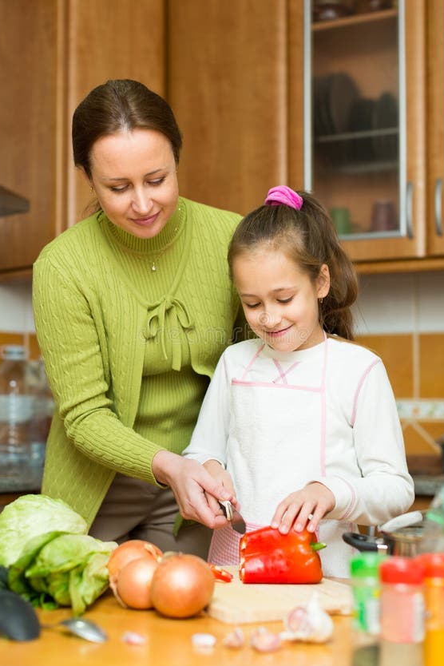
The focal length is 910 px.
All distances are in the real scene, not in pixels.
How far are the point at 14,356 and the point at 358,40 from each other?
139 centimetres

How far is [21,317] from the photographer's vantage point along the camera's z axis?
3035 millimetres

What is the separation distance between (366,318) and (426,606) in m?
2.10

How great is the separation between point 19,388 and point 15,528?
1.81m

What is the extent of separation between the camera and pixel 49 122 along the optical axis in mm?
2675

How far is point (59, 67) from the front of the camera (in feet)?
8.63

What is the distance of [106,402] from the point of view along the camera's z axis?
5.00 ft

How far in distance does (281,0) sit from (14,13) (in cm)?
83

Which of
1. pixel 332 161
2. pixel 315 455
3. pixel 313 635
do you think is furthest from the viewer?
pixel 332 161

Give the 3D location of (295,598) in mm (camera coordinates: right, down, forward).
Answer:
(85, 304, 1043)

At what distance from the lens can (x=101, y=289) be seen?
61.0 inches

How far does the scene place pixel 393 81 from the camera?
2.55 metres

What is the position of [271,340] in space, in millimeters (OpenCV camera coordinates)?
(80, 12, 1453)

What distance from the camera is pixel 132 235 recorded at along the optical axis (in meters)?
1.59

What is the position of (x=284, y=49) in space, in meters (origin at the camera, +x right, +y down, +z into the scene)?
(0.18, -0.84, 2.67)

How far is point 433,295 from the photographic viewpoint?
9.09 feet

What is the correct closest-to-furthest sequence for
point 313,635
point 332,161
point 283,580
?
point 313,635
point 283,580
point 332,161

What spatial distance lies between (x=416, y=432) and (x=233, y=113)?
111cm

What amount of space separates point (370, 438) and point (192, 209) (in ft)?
1.85

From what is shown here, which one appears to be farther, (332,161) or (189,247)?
(332,161)

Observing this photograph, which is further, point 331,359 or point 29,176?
point 29,176

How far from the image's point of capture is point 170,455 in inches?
54.5

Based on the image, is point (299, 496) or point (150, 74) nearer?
point (299, 496)
